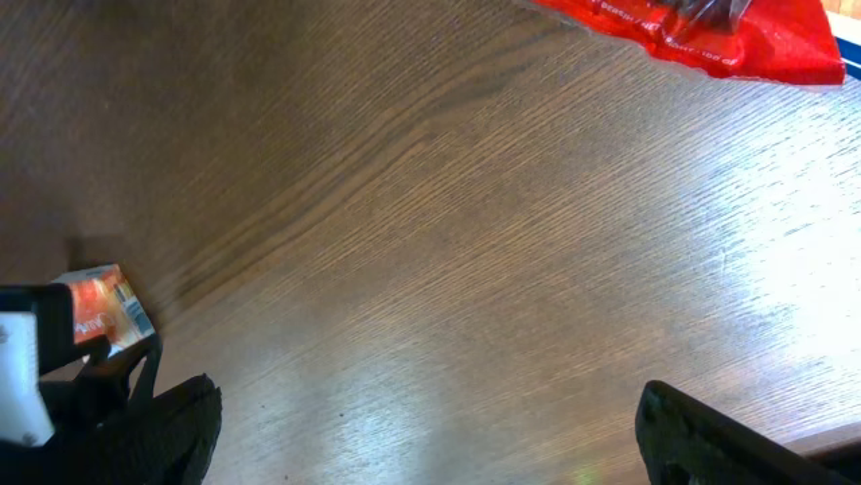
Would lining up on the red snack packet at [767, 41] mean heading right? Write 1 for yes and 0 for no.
1
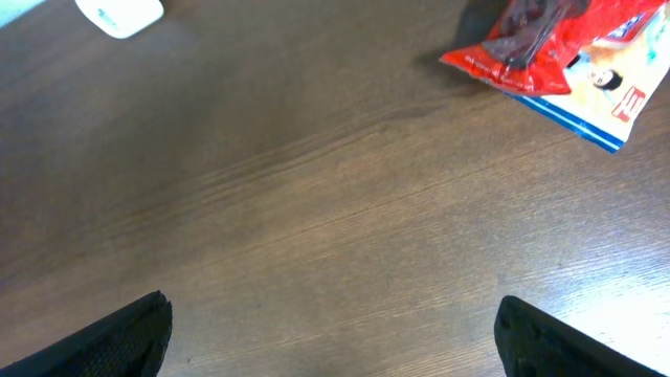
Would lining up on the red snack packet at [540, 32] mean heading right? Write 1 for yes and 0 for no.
1
